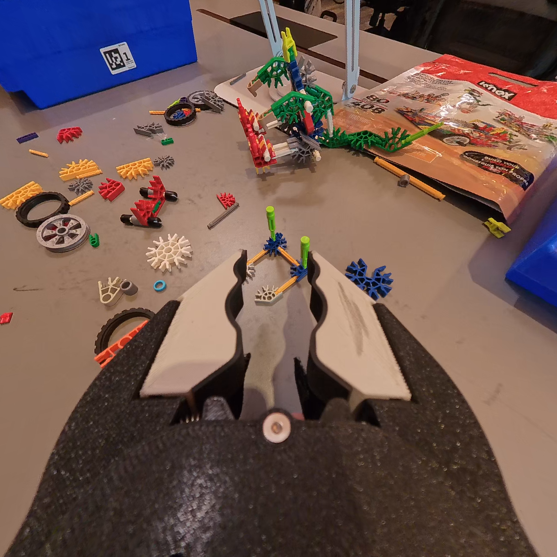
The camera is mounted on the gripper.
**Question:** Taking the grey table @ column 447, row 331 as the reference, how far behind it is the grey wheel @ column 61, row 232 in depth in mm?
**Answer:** 45 mm, approximately.

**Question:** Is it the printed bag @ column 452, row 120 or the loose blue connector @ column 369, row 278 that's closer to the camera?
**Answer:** That's the loose blue connector.

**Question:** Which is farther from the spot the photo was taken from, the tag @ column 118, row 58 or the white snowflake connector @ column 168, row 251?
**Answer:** The tag, it's more distant.

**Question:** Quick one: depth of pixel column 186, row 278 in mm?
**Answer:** Maybe 198 mm.

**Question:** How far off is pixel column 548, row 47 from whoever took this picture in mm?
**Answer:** Estimated at 790 mm.

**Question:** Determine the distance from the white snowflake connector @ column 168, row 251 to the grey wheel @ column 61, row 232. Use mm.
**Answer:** My estimate is 106 mm.

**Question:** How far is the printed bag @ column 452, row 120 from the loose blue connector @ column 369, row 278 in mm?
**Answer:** Roughly 276 mm in a straight line.

